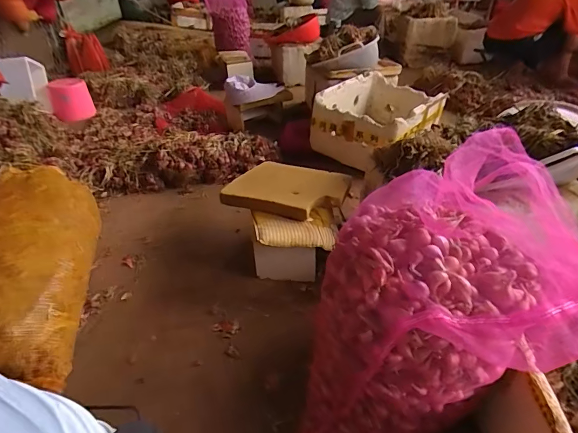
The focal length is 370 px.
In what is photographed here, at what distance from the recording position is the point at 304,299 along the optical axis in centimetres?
109.8

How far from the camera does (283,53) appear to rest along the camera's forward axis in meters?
2.65

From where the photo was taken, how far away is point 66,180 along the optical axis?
1322mm

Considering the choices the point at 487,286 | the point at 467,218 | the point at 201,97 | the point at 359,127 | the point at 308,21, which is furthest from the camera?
the point at 308,21

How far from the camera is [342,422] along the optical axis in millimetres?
732

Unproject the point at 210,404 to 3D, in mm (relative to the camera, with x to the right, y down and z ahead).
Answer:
(-188, 448, 876)

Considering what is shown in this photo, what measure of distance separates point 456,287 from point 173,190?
4.364 feet

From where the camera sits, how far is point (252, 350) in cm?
97.5

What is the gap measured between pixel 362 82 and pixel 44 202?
1.48m

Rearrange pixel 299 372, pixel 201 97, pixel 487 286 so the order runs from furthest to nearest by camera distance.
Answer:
pixel 201 97 → pixel 299 372 → pixel 487 286

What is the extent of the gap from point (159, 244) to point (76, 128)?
3.621 feet

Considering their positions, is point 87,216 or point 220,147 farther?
point 220,147

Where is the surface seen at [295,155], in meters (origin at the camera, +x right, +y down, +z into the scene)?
(0.032, -0.292, 1.759)

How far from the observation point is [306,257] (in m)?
1.15

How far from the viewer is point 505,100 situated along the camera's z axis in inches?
82.16

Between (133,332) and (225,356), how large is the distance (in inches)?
11.00

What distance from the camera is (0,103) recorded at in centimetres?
187.0

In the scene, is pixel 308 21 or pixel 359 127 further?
pixel 308 21

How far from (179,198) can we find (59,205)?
1.599 ft

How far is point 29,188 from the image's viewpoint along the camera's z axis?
1.20 metres

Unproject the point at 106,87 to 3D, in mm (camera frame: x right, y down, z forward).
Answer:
(-1170, -828, 2361)

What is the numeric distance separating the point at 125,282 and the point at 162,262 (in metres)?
0.13

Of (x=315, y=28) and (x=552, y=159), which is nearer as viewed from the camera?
(x=552, y=159)
